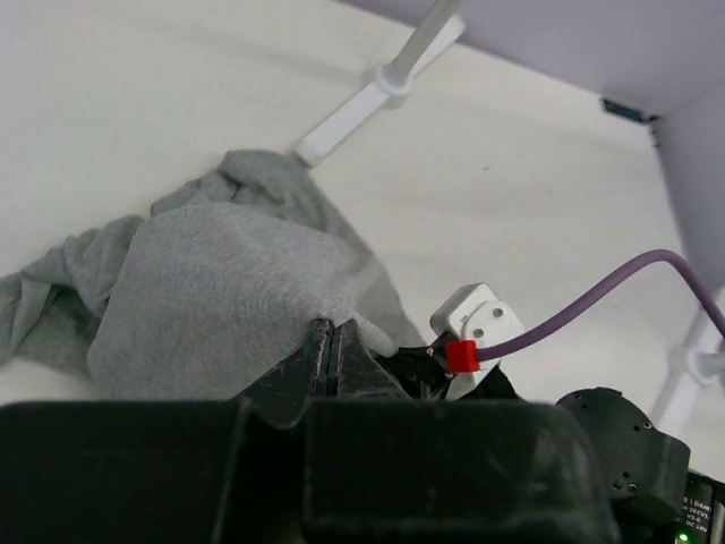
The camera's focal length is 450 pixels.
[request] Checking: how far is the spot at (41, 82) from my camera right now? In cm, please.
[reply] It's about 43.7cm away.
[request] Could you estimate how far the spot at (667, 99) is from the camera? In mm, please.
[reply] Close to 819mm.
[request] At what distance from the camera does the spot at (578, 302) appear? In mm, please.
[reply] Looks like 231mm.
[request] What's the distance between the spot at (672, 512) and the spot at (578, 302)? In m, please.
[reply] Estimated: 0.123m.
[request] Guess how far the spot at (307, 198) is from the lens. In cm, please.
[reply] I'd say 46.1cm.
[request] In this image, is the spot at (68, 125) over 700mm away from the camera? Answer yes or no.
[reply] no
